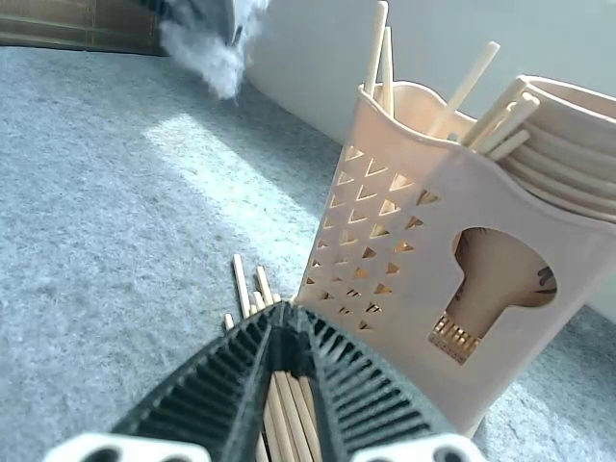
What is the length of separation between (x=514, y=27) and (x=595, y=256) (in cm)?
33.9

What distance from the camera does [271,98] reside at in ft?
2.200

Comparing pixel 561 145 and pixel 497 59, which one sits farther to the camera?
pixel 497 59

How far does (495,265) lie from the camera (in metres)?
0.207

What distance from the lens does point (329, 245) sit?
0.862 feet

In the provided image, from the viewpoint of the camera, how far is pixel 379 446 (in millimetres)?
76

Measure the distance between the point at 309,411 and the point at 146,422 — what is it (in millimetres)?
175

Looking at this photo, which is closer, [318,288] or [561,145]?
[561,145]

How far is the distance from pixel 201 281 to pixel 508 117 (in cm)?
21.9

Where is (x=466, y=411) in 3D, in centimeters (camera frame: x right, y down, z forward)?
(8.1, 9.9, 24.0)

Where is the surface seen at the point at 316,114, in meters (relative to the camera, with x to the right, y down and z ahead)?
(-0.005, -0.169, 0.626)

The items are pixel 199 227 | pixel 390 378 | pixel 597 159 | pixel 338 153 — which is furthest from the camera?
pixel 338 153

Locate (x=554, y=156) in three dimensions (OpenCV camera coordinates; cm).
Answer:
(9.3, -3.0, 17.3)

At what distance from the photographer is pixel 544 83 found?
0.209m

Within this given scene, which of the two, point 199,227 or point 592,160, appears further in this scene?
point 199,227

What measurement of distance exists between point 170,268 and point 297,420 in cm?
14.0

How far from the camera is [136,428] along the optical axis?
0.076 m

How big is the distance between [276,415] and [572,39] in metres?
0.409

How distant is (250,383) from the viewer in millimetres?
92

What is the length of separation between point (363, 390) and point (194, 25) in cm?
15.0

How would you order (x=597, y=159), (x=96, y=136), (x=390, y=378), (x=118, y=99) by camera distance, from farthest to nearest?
1. (x=118, y=99)
2. (x=96, y=136)
3. (x=597, y=159)
4. (x=390, y=378)

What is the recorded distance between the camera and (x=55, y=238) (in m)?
0.296

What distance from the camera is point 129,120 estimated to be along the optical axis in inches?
18.58
